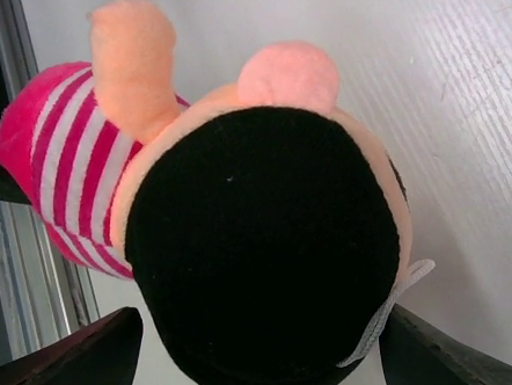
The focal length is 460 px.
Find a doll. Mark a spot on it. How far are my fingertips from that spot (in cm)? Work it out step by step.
Where the fingertips would meet: at (258, 315), depth ≈ 14.9 cm
Doll: at (250, 205), depth ≈ 11.2 cm
Ahead = object depth - fingertip depth = 11.2 - 14.9 = -3.7 cm
Right of the fingertips ≈ -0.1 cm
Down from the fingertips ≈ -3.1 cm
Distance = √(ahead² + right² + down²) = √((-3.7)² + (-0.1)² + (-3.1)²) = 4.8 cm
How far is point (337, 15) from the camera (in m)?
0.253
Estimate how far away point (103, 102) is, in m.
0.150
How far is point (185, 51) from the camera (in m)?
0.316
